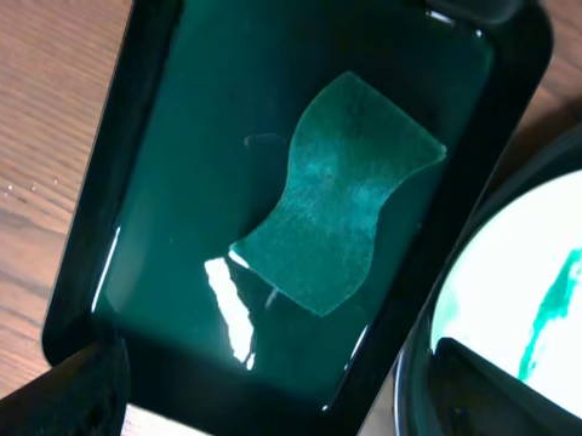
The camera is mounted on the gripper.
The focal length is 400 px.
From this vantage point, how far off is point 348,201? Tell me briefly.

Roughly 0.227 metres from the viewpoint.

Checking: how far is point 283,367 from my camera right now? Tell me briefly.

0.258 metres, roughly.

what depth is point 313,93 at
Answer in a sentence.

The camera is 0.223 metres from point 313,93.

distance camera point 291,345
Answer in a sentence.

It's roughly 0.254 metres from the lens.

